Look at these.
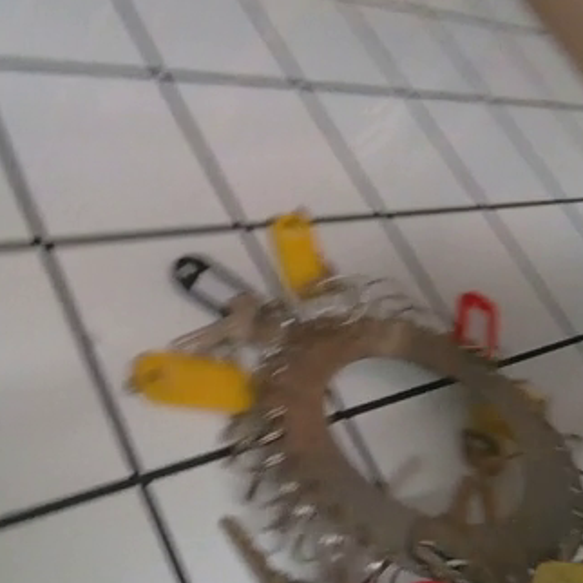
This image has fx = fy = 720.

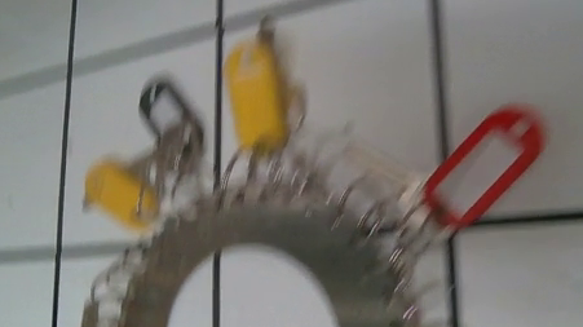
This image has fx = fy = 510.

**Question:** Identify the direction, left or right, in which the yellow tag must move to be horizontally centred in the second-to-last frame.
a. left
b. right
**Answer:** b.

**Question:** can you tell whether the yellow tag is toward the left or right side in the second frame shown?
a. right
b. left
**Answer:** b.

